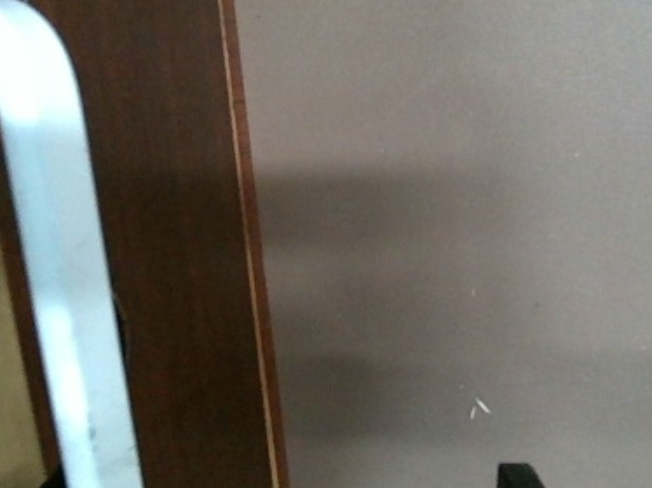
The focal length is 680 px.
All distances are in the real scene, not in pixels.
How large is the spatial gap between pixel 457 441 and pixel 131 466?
16.7cm

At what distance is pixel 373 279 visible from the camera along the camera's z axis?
260 mm

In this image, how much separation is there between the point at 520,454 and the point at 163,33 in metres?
0.197

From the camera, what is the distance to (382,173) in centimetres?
25.0

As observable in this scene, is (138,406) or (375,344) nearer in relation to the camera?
(138,406)

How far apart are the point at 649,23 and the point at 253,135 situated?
5.64 inches

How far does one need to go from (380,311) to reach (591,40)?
121 mm

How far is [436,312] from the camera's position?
0.255 meters

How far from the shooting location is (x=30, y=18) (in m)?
0.113

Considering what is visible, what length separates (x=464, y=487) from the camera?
10.52 inches

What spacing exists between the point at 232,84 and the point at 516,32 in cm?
10.3

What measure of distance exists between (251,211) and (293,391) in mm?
78

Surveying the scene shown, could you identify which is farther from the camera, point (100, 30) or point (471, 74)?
point (471, 74)

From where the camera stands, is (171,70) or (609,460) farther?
(609,460)

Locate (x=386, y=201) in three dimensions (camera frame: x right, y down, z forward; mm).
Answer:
(22, -16, 251)

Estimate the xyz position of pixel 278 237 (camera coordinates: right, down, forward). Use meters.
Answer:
(-0.019, -0.002, 0.269)

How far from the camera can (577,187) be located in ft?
0.750

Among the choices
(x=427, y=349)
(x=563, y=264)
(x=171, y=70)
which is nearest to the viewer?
(x=171, y=70)

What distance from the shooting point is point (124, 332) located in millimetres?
189

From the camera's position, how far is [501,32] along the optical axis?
226mm

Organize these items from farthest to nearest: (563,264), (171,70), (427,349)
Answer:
(427,349), (563,264), (171,70)

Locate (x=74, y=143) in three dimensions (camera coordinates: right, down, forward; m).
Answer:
(-0.042, -0.017, 0.113)

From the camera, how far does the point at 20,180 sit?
10.9 cm
